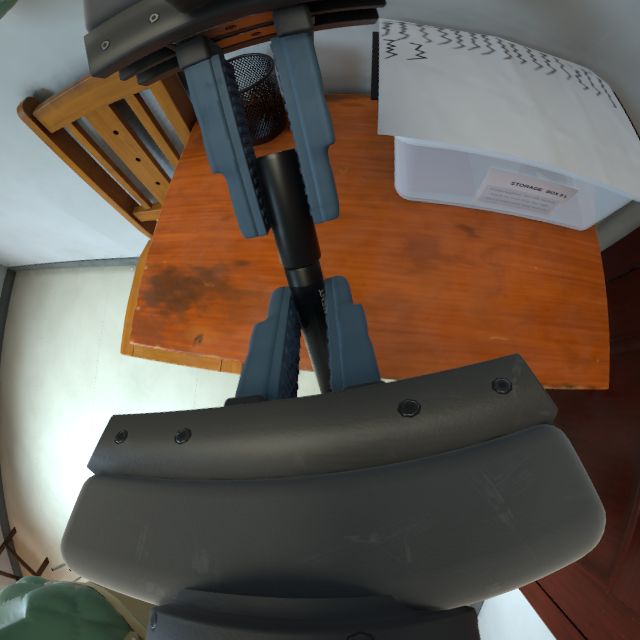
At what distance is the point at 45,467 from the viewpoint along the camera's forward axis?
3.821 ft

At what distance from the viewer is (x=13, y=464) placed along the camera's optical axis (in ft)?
3.97

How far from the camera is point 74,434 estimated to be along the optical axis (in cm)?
116.8

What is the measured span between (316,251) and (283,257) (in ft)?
0.04

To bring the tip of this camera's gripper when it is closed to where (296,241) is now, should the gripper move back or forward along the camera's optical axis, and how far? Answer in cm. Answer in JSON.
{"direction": "back", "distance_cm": 3.3}

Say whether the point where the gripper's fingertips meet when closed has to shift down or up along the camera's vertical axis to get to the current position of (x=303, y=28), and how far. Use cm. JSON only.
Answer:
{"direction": "up", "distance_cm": 8.7}

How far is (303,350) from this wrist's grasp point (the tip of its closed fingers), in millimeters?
150

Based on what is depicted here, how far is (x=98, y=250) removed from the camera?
110.3 cm

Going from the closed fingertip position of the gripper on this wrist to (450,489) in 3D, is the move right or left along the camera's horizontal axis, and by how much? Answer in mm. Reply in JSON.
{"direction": "right", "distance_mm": 24}

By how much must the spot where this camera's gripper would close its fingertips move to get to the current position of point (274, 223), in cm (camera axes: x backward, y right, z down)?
(3.5, -1.4, -2.8)

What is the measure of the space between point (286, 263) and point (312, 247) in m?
0.01

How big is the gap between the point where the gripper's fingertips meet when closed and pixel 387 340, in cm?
15.4

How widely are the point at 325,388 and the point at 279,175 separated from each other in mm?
110

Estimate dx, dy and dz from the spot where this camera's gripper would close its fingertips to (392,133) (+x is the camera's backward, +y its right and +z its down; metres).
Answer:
(-0.041, 0.056, -0.125)

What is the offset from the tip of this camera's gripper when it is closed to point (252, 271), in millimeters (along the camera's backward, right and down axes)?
(-168, -68, -41)

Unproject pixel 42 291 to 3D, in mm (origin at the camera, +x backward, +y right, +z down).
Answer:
(-1382, -1733, -178)

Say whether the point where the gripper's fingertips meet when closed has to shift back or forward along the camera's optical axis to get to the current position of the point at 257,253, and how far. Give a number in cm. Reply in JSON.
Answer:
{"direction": "forward", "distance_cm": 17.1}

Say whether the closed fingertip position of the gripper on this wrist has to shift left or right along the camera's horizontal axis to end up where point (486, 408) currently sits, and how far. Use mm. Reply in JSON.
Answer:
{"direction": "right", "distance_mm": 36}

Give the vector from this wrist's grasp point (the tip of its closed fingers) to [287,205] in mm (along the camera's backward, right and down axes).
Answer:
(41, -9, -33)

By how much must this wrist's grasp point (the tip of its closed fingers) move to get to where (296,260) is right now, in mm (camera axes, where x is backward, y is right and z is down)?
(29, -6, -14)
